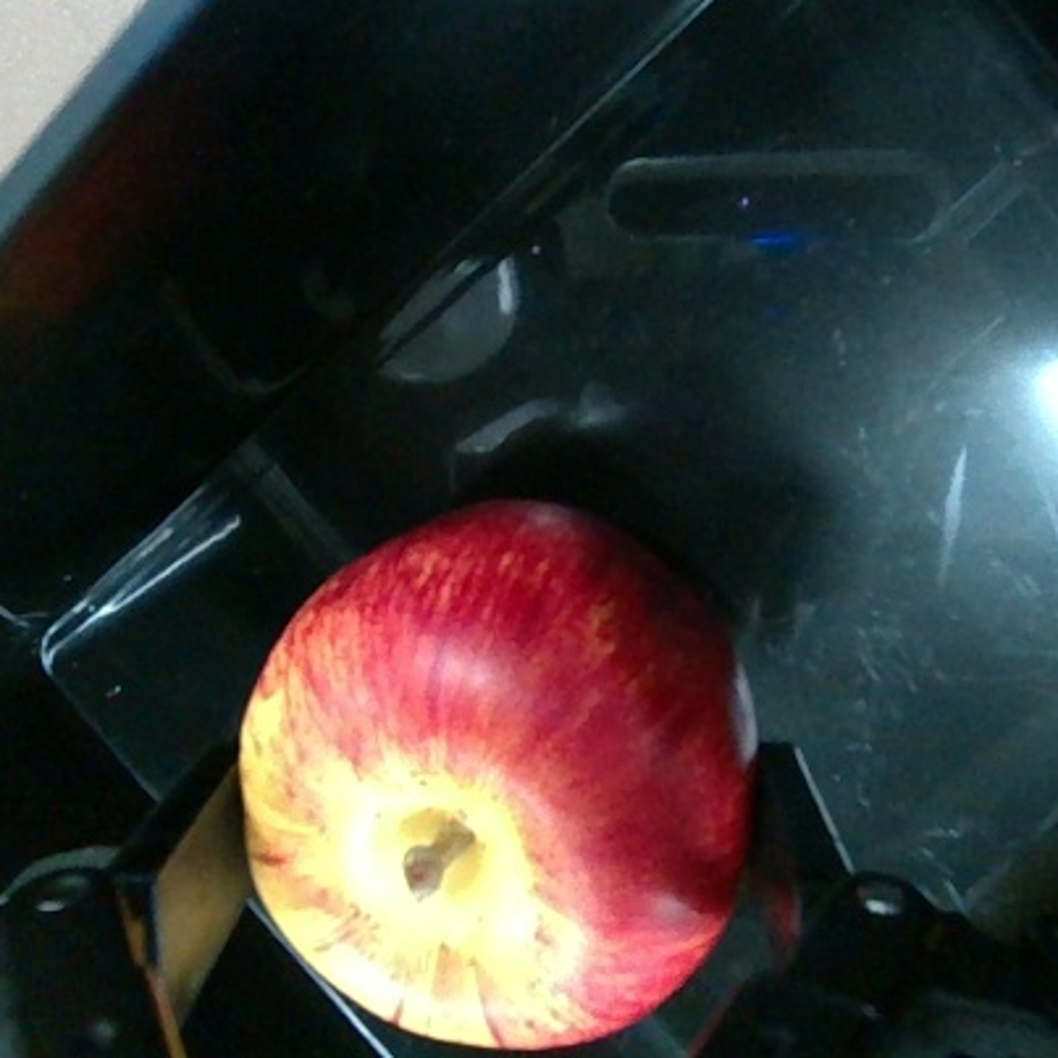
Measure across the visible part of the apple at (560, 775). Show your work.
True size ≈ 6.9 cm
Edges: (240, 775), (752, 775)
Size in pixels = 752 - 240 = 512 px
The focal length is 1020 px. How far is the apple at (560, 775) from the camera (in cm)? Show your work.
Depth = focal length * true size / size in pixels = 1020 * 6.9 / 512 = 13.7 cm
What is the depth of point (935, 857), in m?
0.18
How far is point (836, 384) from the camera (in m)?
0.17
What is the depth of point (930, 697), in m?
0.17
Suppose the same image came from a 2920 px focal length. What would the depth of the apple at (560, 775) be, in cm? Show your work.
Depth = focal length * true size / size in pixels = 2920 * 6.9 / 512 = 39.4 cm
